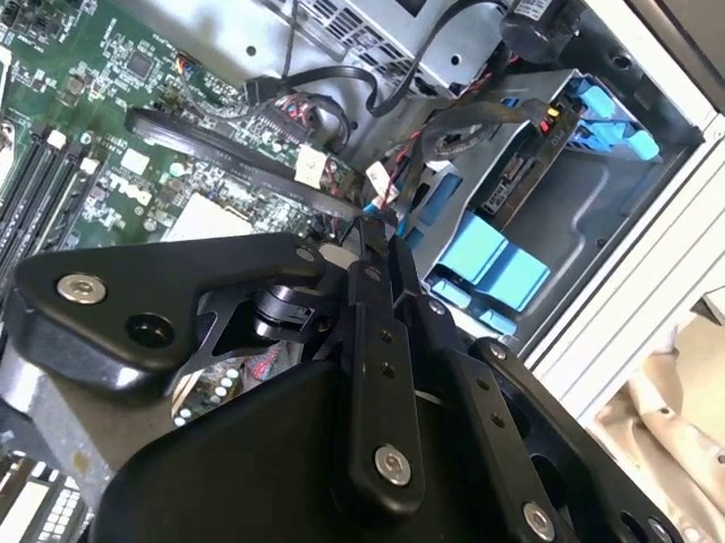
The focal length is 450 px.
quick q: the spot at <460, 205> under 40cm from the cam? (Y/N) Y
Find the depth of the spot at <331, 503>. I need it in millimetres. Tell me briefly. Measured from the camera, the spot at <331, 503> is 62mm away.
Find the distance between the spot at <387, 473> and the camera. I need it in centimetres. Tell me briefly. The spot at <387, 473> sits 6.3cm from the camera.
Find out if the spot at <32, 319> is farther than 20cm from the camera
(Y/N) N
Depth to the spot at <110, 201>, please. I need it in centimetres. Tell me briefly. The distance from the camera to the spot at <110, 201> is 28.7cm.
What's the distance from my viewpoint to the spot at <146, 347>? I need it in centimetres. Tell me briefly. From where the picture was taken, the spot at <146, 347> is about 6.6cm away.
